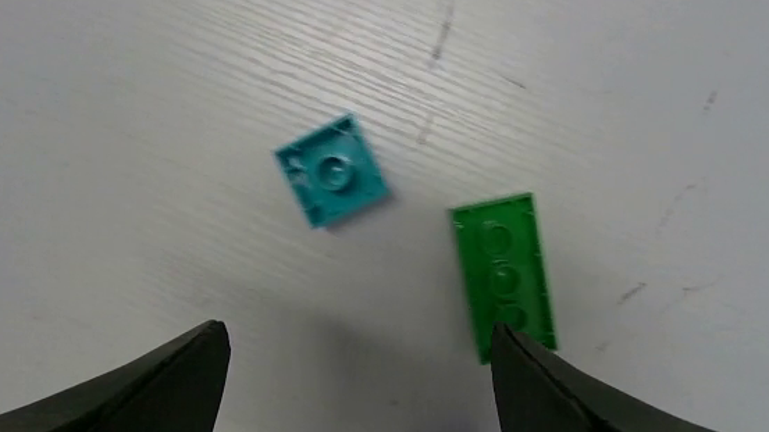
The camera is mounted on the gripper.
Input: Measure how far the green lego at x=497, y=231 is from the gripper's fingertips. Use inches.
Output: 3 in
